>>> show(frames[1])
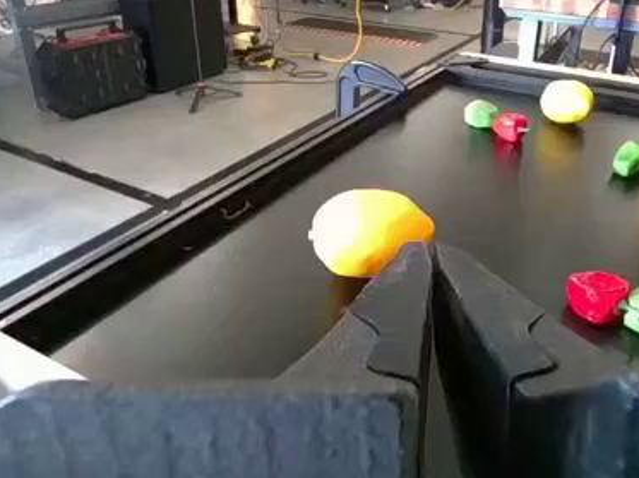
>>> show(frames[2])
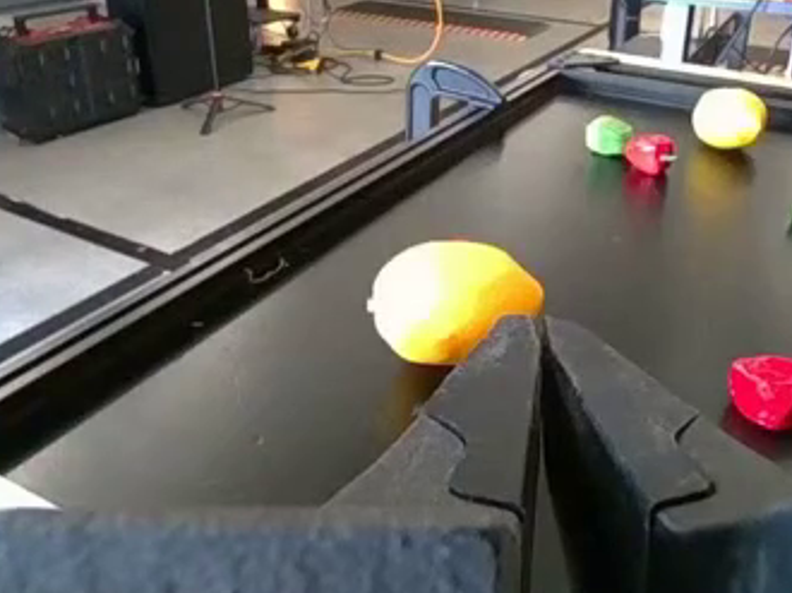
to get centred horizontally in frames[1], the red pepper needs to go left.
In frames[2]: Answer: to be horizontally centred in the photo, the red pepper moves left.
